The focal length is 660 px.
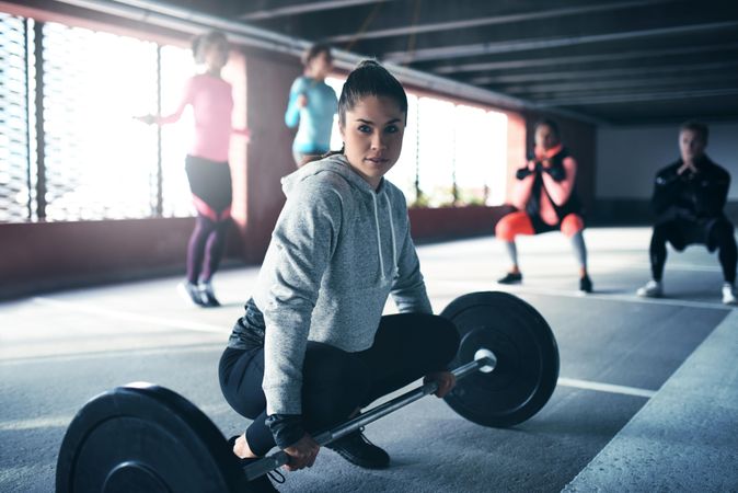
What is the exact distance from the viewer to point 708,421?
6.78ft

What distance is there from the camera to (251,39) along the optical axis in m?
5.99

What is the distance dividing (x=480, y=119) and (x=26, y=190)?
26.4 feet

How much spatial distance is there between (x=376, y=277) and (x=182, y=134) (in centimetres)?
488

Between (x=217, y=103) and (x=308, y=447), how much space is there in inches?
121

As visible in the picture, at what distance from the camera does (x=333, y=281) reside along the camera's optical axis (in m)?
1.42

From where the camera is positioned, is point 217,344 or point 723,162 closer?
point 217,344

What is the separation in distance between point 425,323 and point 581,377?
1.19 meters

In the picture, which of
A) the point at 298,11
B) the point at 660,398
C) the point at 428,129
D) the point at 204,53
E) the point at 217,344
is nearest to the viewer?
the point at 660,398

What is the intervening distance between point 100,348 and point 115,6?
117 inches

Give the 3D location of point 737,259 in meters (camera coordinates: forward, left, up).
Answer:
(4.34, -2.43, -0.08)

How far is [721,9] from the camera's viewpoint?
5770 mm

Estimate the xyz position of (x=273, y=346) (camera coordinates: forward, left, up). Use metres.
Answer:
(1.26, 0.18, -0.19)

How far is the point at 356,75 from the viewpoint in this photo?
1.44 metres

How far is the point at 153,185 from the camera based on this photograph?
5.89 m

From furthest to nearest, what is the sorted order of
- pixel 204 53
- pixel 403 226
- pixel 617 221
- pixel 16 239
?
pixel 617 221 → pixel 16 239 → pixel 204 53 → pixel 403 226

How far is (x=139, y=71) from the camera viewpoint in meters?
5.63

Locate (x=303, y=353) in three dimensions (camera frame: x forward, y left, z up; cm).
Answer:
(129, 13, -21)

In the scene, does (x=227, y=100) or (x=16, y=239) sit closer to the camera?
(x=227, y=100)

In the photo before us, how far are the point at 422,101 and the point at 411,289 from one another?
26.8 ft

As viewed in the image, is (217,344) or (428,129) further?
(428,129)

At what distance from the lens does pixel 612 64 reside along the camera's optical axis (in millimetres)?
8234

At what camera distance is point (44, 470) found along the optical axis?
1723 millimetres
